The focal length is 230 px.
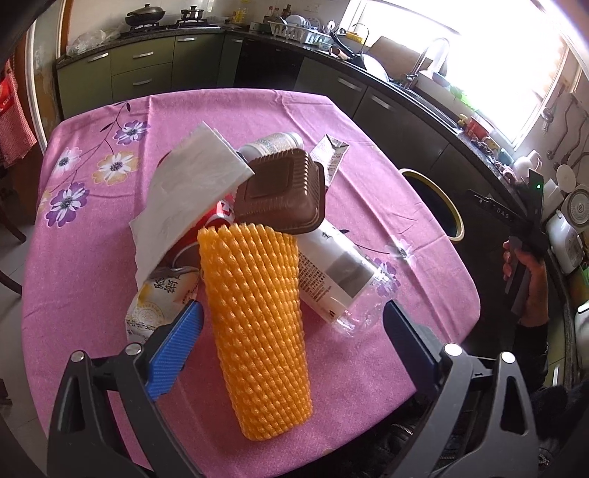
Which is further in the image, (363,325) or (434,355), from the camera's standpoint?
(363,325)

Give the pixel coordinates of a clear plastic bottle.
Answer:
(339, 272)

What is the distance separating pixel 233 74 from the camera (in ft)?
4.275

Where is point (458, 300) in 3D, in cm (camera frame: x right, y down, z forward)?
(24.2, 8.7, 25.5)

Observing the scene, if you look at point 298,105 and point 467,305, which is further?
point 298,105

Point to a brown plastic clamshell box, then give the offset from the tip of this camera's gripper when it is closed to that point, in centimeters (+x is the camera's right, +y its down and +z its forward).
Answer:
(281,193), offset (-0.7, -6.8, 2.5)

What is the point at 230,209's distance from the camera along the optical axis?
16.6cm

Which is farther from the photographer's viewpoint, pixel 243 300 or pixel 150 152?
pixel 150 152

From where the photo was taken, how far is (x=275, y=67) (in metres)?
1.036

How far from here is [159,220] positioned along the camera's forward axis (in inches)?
5.76

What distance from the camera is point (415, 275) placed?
0.844 ft

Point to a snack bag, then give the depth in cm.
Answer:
[161,298], 12.9 cm

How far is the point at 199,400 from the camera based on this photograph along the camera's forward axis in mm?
127

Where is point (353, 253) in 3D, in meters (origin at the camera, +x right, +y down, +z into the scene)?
(0.048, 0.009, 0.171)

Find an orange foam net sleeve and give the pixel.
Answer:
(257, 324)

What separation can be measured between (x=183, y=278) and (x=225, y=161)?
0.089 m

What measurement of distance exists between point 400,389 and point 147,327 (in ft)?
0.732

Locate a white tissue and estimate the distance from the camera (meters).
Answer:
(187, 191), 0.150 meters

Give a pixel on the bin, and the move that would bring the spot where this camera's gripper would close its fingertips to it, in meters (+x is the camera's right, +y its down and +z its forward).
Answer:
[445, 205], offset (0.440, -0.136, 0.405)

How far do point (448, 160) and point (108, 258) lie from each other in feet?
3.198

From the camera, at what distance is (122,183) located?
0.212 meters

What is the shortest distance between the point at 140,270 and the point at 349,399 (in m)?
0.200

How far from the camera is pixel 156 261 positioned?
0.134 m
